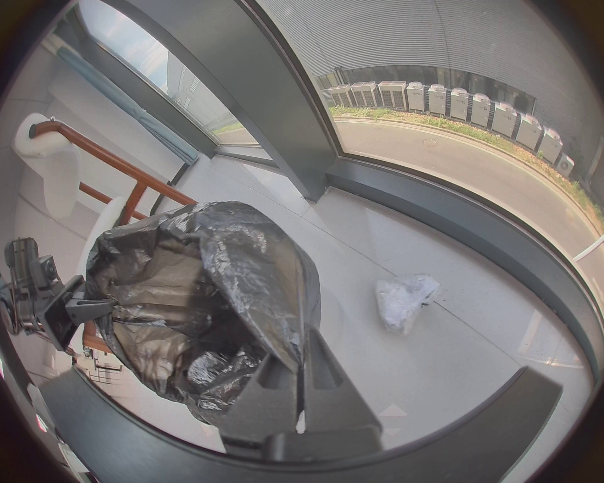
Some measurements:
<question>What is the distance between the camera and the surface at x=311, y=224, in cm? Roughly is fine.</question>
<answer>47 cm or so.</answer>
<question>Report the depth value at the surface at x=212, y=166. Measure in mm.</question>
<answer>1247 mm.</answer>
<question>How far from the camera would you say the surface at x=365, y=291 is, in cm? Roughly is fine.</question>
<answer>It's about 33 cm away.</answer>
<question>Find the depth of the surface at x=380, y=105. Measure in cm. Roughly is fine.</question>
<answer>Depth: 23 cm.</answer>
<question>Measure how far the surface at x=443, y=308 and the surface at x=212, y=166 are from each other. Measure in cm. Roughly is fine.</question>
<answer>That's roughly 165 cm.</answer>
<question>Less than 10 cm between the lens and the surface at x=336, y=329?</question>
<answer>nope</answer>
